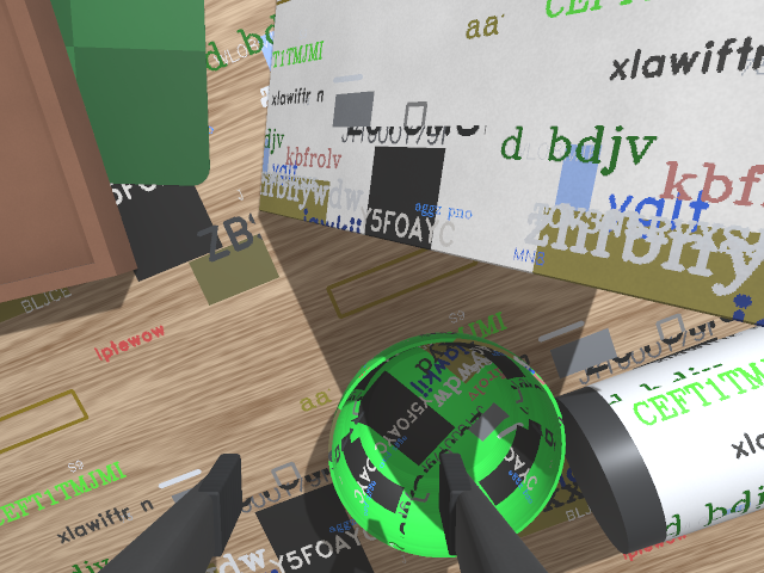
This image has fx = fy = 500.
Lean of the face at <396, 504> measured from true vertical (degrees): 28
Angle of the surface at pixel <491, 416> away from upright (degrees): 90
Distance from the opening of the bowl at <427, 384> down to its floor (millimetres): 34
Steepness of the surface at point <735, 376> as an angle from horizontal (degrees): 61
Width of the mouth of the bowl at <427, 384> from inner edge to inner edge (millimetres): 94
